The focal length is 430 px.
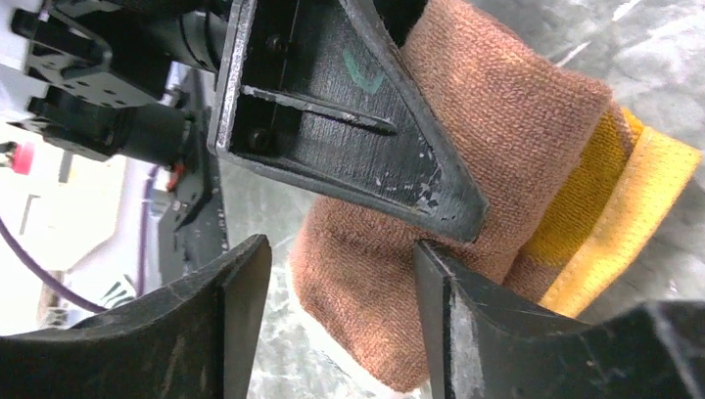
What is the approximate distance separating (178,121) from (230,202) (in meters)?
0.128

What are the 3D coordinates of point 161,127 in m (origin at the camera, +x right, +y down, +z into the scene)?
(-0.189, -0.071, 0.419)

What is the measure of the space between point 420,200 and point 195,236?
328 millimetres

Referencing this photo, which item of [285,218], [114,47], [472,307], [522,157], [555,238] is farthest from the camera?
[285,218]

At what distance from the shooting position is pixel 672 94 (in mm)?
141

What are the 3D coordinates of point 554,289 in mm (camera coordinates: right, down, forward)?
(66, 30, 138)

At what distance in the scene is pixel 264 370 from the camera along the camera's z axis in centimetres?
27.4

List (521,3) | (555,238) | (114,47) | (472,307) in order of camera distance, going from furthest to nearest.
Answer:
(114,47)
(521,3)
(555,238)
(472,307)

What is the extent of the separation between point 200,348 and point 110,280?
1.869 feet

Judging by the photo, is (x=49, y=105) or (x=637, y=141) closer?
(x=637, y=141)

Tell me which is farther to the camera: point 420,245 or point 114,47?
point 114,47

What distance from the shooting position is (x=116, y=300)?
1.480 ft

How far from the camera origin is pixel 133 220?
1.803ft

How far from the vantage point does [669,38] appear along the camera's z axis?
0.146 metres

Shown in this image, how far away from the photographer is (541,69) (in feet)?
0.350

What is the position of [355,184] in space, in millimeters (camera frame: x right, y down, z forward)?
(1, -5, 127)

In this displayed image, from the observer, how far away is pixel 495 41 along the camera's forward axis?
111mm

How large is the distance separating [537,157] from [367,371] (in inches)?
3.41

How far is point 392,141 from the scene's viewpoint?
119 millimetres

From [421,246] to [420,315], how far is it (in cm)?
2.3

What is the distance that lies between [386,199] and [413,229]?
0.063ft

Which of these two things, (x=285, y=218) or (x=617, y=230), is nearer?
(x=617, y=230)

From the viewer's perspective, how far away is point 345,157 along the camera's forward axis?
12.8cm
